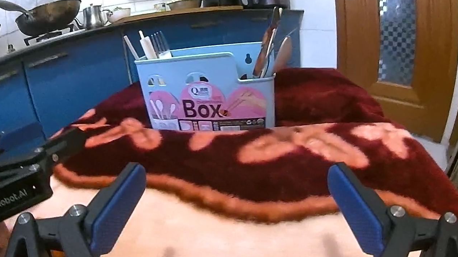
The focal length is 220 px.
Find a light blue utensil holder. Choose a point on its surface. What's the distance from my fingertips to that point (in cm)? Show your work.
Where the fingertips would meet: pixel (237, 161), depth ≈ 12.9 cm
Light blue utensil holder: pixel (221, 64), depth ≈ 26.4 cm
Ahead = object depth - fingertip depth = 26.4 - 12.9 = 13.5 cm
Right of the fingertips ≈ -1.8 cm
Down from the fingertips ≈ -8.0 cm
Distance = √(ahead² + right² + down²) = √(13.5² + (-1.8)² + (-8.0)²) = 15.8 cm
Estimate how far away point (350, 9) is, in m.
1.22
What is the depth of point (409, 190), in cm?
13.9
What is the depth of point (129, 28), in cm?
69.6
